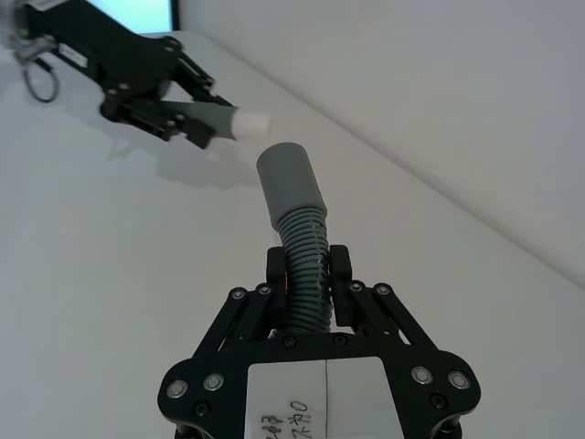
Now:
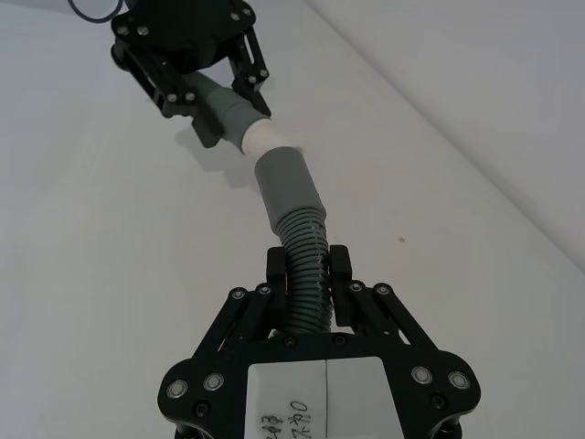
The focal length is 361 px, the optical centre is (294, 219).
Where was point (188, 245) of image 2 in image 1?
[109, 308]
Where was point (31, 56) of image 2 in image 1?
out of view
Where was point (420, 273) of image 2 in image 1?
hidden
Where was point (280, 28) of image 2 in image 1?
hidden
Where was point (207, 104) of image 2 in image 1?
moved
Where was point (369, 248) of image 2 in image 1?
hidden
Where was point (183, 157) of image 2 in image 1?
[89, 222]
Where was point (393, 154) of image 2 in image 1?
hidden
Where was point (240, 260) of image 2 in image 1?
[167, 308]
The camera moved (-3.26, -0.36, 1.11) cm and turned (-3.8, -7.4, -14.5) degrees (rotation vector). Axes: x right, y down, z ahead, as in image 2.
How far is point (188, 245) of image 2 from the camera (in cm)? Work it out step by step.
In image 1: (109, 308)
Lens distortion: small
Corrected for the turn = (109, 308) rotated by (3.8, 7.4, 14.5) degrees = (153, 239)
Disparity in x = 153 - 188 = -35 px
Pixels from centre = 153 - 294 = -141 px
Depth = (focal length · move right - pixels from centre · move ahead) / disparity = (361 · (-3.26) - (-141) · 1.11) / (-35) = (-1176.86 - (-156.51)) / (-35) = -1020.35 / (-35) = 29.2 cm
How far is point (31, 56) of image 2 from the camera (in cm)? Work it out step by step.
In image 1: out of view, so can't triangulate
Depth by eye ≈ 37.8 cm
